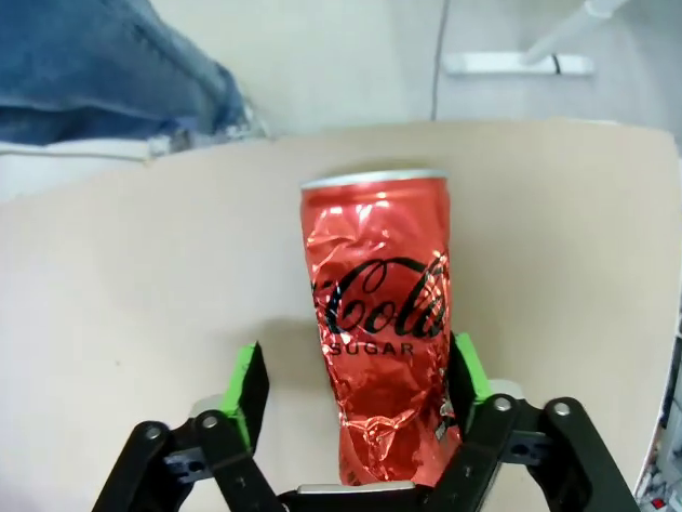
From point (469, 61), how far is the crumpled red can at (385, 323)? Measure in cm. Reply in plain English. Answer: approx 98.3 centimetres
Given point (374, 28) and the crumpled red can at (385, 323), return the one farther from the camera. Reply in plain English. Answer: That would be point (374, 28).
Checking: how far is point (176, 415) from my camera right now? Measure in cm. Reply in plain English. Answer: 17.7 centimetres from the camera.
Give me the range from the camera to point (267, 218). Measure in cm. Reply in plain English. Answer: Roughly 15.9 centimetres.
